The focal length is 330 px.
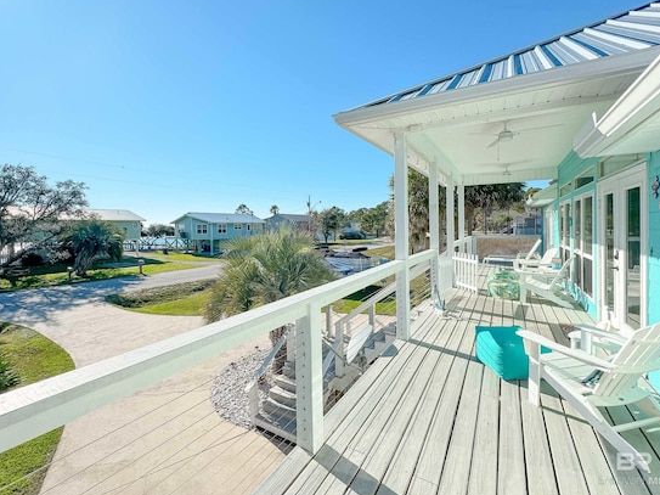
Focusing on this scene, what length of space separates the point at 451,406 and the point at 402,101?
2904mm

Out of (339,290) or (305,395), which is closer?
(305,395)

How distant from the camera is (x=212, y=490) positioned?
411cm

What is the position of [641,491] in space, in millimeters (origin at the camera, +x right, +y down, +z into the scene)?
(1693, 1336, 1915)

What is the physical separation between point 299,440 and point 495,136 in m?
5.50

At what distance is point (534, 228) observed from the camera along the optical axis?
23435 millimetres

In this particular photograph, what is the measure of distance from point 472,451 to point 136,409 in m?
6.13

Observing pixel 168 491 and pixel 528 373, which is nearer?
pixel 528 373

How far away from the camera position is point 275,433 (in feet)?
17.9

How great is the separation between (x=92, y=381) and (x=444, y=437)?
7.26ft

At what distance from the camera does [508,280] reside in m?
6.61

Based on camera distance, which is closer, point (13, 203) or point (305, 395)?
point (305, 395)

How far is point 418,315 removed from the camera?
5.49 m

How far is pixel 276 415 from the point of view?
233 inches

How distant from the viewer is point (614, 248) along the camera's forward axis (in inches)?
170

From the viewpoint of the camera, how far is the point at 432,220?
20.8 ft

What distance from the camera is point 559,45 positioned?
3805 millimetres

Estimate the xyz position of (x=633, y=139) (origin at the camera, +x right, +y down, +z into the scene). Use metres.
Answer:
(2.30, -0.82, 2.65)

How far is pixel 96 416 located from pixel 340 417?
18.8 ft

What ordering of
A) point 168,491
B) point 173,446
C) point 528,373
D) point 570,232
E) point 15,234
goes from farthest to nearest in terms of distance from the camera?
point 15,234, point 570,232, point 173,446, point 168,491, point 528,373

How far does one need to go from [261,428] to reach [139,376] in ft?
17.4

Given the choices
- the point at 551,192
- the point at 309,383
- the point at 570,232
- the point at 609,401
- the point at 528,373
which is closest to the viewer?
the point at 309,383

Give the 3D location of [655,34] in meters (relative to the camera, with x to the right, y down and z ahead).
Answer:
(2.62, -1.72, 2.82)
